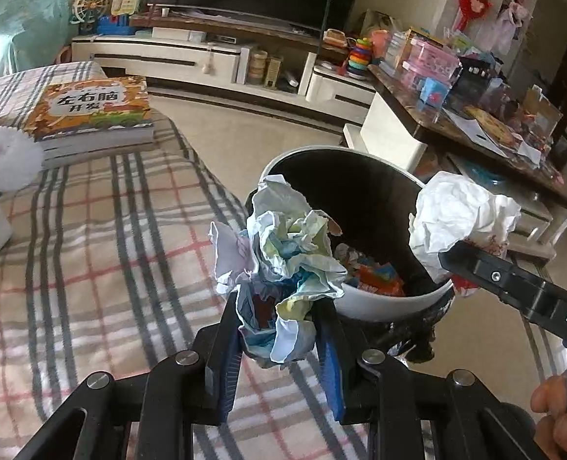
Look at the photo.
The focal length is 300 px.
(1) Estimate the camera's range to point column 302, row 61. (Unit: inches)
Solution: From the viewpoint of this photo, point column 302, row 61 is 59.7 inches away.
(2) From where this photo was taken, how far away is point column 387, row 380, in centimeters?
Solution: From the lens, point column 387, row 380 is about 6.7 centimeters away.
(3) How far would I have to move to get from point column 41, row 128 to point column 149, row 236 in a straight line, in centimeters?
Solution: Point column 41, row 128 and point column 149, row 236 sit about 20.4 centimeters from each other.
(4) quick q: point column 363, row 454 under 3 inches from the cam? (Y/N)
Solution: N
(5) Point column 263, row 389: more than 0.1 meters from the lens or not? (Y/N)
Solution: Y
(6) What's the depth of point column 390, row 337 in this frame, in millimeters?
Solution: Point column 390, row 337 is at a depth of 197 millimeters.
